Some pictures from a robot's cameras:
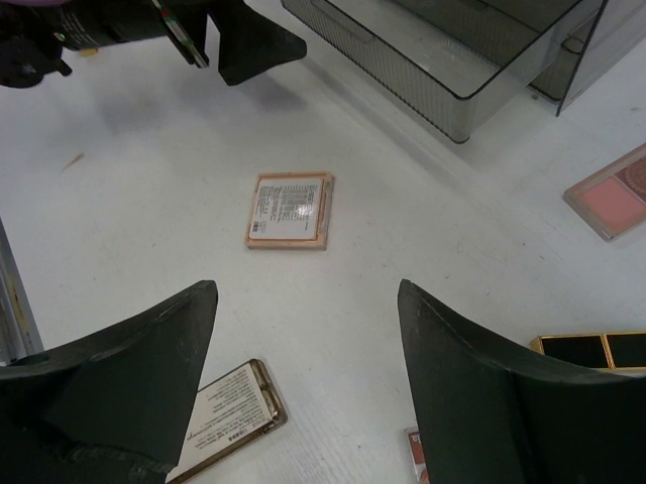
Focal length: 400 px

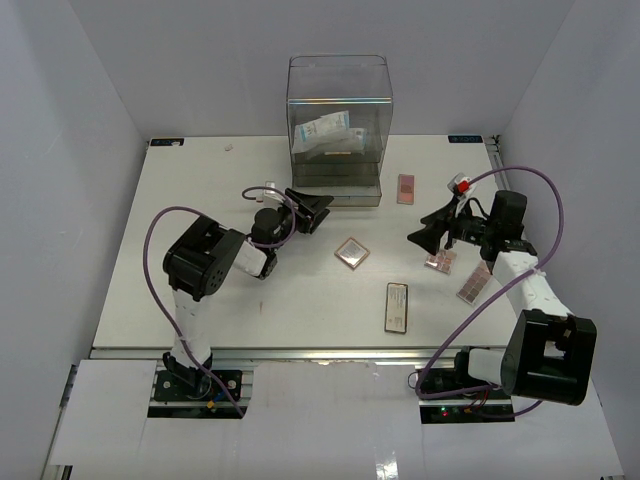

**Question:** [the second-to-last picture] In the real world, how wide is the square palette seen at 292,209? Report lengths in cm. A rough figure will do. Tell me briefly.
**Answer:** 7 centimeters wide.

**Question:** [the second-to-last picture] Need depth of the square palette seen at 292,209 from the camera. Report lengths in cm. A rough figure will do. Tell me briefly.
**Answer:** 34 centimeters.

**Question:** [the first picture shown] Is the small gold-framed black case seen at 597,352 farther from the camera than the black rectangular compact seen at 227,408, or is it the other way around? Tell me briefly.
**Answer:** The black rectangular compact is more distant.

